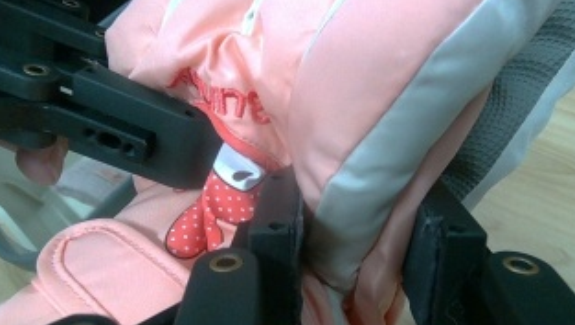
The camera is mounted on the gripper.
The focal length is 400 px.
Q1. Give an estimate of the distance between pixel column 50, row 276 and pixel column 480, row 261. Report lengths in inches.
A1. Straight line: 3.5 in.

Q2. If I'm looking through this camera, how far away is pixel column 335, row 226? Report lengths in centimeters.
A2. That's 8.2 cm.

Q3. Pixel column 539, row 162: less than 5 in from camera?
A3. No

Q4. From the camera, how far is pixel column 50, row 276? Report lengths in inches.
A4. 3.4 in or so.

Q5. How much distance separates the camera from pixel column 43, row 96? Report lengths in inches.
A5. 3.5 in or so.

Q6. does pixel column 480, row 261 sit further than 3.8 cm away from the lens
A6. Yes

